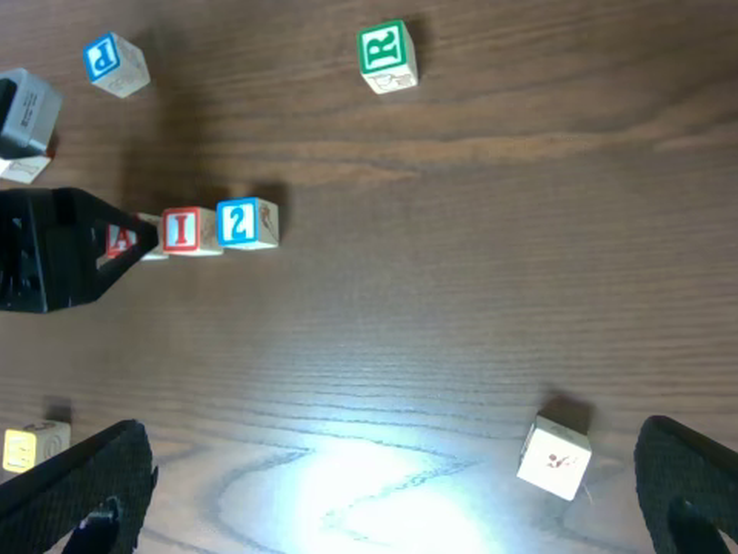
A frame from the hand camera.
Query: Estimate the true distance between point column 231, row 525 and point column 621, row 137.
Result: 14.3 inches
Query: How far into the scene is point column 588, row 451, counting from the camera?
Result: 10.2 inches
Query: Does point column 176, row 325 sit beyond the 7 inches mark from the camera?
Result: yes
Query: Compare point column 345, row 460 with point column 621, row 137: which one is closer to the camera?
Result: point column 621, row 137
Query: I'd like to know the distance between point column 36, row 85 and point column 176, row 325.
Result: 7.0 inches
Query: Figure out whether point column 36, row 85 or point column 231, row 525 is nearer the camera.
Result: point column 36, row 85
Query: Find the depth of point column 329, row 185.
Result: 13.4 inches
